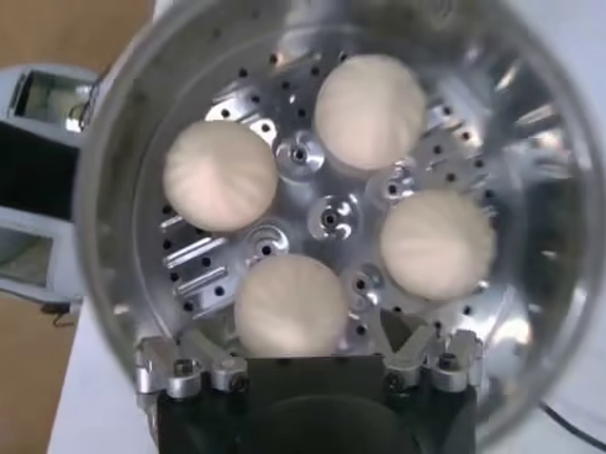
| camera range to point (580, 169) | 23.6 cm |
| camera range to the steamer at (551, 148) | 25.4 cm |
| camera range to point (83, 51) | 121.3 cm |
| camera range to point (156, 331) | 26.9 cm |
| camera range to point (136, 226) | 28.4 cm |
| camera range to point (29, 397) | 114.2 cm |
